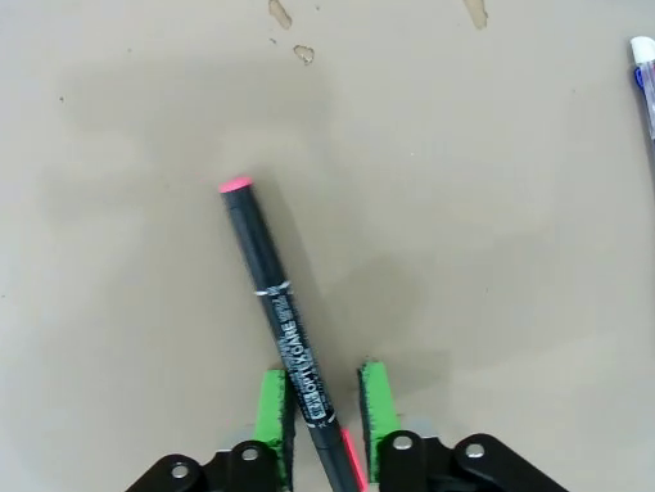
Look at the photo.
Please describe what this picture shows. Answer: A black marker with pink accents lies between the green-tipped jaws of a gripper on a pale, slightly worn surface, with part of another pen visible at the right edge.
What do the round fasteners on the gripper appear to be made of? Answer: The round fasteners appear to be made of metal.
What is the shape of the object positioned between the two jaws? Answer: It is long, slender and roughly cylindrical.
Which sits in front relative to the camera, the spot at (x=59, y=168) or the spot at (x=129, y=401)? Answer: spot at (x=59, y=168)
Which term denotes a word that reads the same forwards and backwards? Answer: A palindrome
